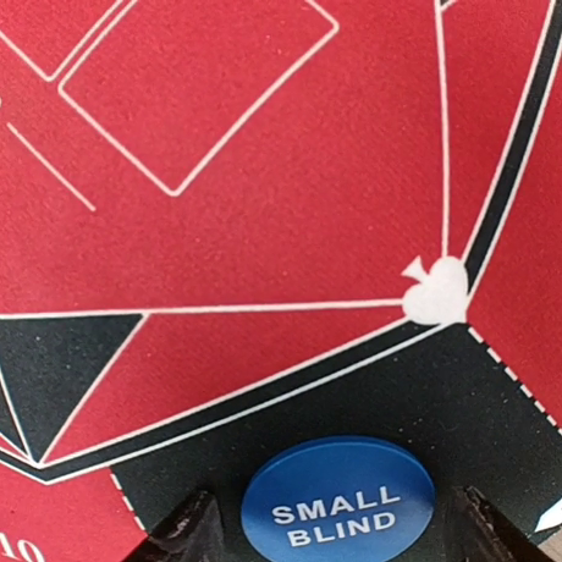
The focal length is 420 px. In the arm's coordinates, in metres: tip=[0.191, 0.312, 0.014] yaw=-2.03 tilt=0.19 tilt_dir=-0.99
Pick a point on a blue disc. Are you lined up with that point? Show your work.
Blue disc: pixel (337, 506)
Where the gripper would land: (332, 512)
Error right in the picture ≈ 0.001 m
Error up in the picture ≈ 0.005 m
Picture right, in the arm's axes = (cos(yaw), sin(yaw)) = (cos(-2.03), sin(-2.03)) = (-0.443, -0.896)
Picture up, in the arm's axes = (-sin(yaw), cos(yaw)) = (0.896, -0.443)
Move = error right × picture right + error up × picture up = 0.001 × (-0.443, -0.896) + 0.005 × (0.896, -0.443) = (0.004, -0.003) m
New position = tip + move = (0.191, 0.312) + (0.004, -0.003) = (0.195, 0.309) m
Length of the move = √(0.004² + (-0.003)²) = 0.005 m
Lined up (within 0.02 m)? 0.005 < 0.02, so yes
